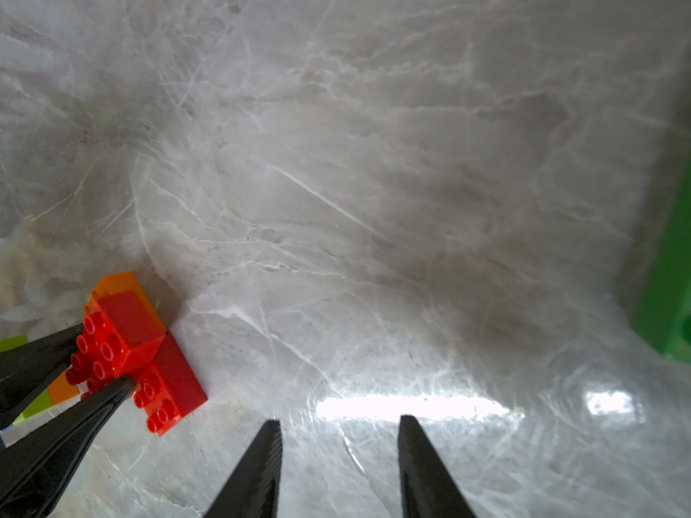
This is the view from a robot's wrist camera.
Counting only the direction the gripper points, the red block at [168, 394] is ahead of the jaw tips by 65 millimetres.
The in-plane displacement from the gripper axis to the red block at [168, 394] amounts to 97 millimetres to the left and 56 millimetres down.
